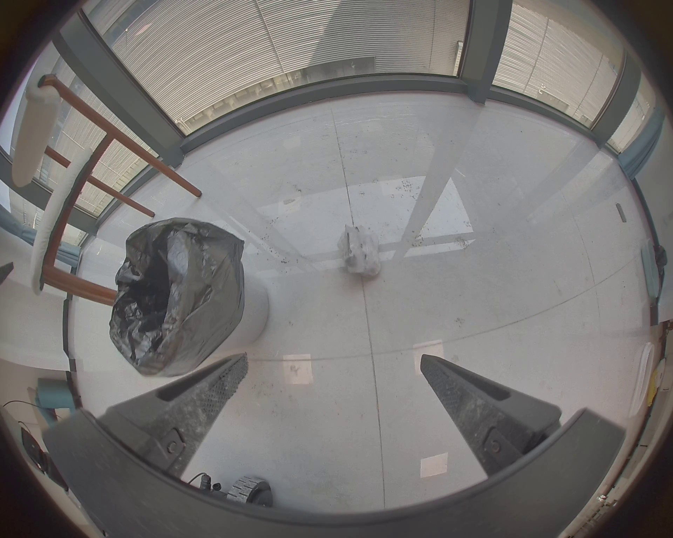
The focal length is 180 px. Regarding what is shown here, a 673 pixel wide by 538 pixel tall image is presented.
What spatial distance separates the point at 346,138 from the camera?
1.657 feet

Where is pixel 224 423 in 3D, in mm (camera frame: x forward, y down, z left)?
(344, 404, 292)

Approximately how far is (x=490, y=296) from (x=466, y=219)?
0.630 feet

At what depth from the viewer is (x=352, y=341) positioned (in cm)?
35.6

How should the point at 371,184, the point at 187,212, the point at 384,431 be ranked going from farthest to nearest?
1. the point at 187,212
2. the point at 371,184
3. the point at 384,431

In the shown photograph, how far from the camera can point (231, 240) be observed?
0.258 m

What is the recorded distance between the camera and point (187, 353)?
177mm

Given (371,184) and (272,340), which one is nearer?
(272,340)

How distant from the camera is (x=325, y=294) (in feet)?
1.278

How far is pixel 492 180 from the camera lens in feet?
1.276

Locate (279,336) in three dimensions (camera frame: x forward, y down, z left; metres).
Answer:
(0.382, 0.148, 0.122)

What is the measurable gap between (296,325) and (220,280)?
21.0cm

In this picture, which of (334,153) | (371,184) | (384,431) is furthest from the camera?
(334,153)

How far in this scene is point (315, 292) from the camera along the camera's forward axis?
394mm

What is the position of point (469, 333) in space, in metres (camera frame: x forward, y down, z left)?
(0.315, 0.133, -0.282)

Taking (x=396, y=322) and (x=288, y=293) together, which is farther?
(x=288, y=293)

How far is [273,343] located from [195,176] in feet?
2.481

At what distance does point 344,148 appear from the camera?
49.4 cm

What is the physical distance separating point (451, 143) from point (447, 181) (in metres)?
0.179

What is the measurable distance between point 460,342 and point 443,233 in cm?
24.4

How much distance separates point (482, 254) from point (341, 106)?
716mm

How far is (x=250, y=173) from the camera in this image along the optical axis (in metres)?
0.534

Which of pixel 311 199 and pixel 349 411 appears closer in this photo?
pixel 349 411
